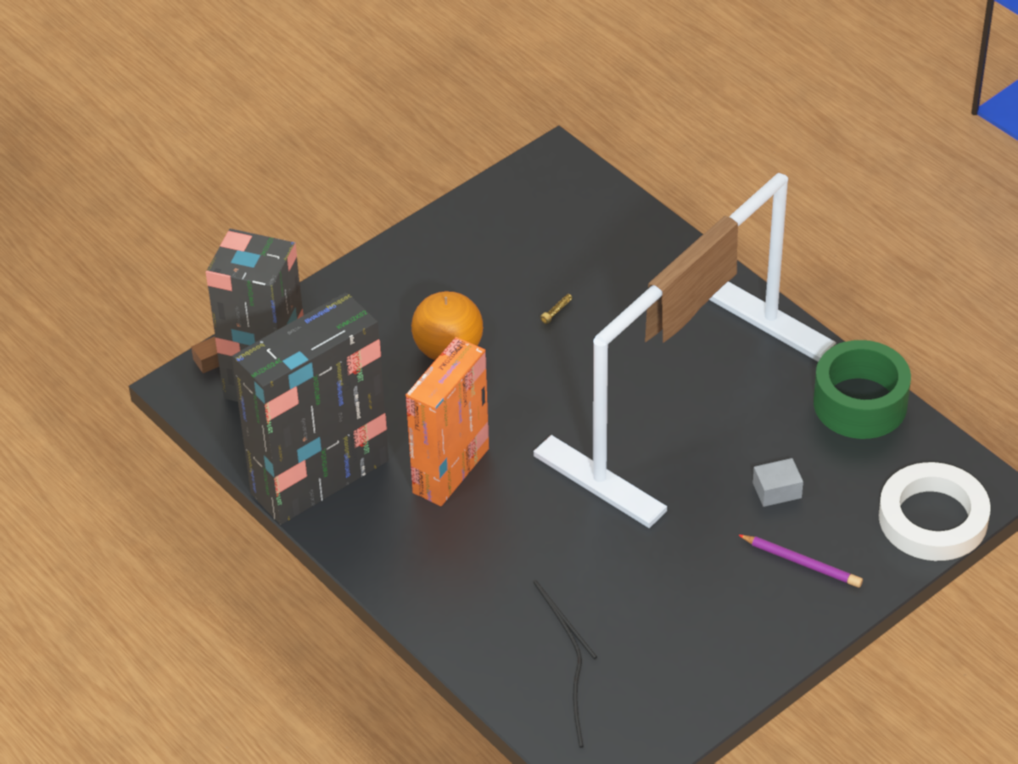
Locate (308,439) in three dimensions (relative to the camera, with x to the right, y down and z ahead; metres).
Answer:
(-0.210, 0.060, 2.856)

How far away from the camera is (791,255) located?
4.083m

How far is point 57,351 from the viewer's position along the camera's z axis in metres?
3.979

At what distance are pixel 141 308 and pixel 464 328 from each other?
3.696 feet

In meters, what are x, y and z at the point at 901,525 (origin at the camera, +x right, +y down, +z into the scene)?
(0.413, 0.151, 2.869)

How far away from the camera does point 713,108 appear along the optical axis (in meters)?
4.308

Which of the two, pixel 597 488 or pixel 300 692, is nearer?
pixel 597 488

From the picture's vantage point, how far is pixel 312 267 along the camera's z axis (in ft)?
13.403

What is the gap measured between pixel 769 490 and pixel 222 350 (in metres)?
0.614

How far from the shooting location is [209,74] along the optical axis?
438.5 centimetres

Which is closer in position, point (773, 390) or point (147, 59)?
point (773, 390)

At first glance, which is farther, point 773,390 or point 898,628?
point 898,628

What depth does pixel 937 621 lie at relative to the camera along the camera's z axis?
3.617m

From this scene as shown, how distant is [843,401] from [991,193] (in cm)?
130.1

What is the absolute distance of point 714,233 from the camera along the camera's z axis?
2868 mm

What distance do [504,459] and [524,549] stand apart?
0.420 feet

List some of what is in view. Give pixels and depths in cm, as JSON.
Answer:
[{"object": "box", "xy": [448, 420], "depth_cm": 285.4}]

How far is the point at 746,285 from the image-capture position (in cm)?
314.4
